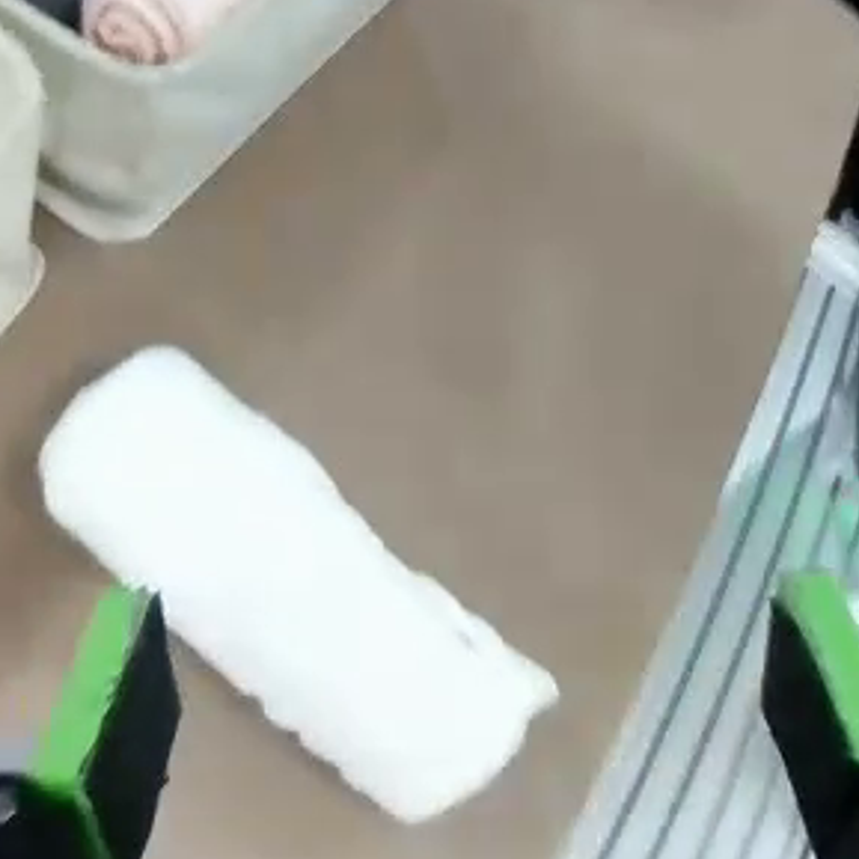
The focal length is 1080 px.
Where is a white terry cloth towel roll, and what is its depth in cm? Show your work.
Pixel: (206, 512)
Edges: (81, 393), (495, 777)
Size in pixels = √((495 - 81)² + (777 - 393)²) = 565 px
Actual size ≈ 20.5 cm
Distance = focal length × actual size / size in pixels = 1080 × 20.5 / 565 = 39.2 cm
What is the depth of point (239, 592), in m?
0.365
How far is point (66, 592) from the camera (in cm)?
40.1
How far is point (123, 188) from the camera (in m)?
0.462
